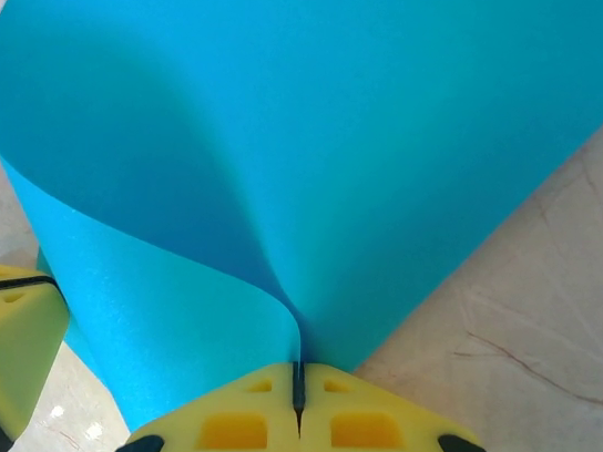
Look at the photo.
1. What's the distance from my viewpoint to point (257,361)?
The depth is 9.6 cm.
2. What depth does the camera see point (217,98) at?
The depth is 7.9 cm.
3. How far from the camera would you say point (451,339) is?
The depth is 7.5 cm.
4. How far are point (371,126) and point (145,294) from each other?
About 7.1 cm.
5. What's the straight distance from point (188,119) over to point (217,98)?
Just about 0.9 cm.
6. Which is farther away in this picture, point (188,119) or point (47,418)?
Point (47,418) sits farther back.
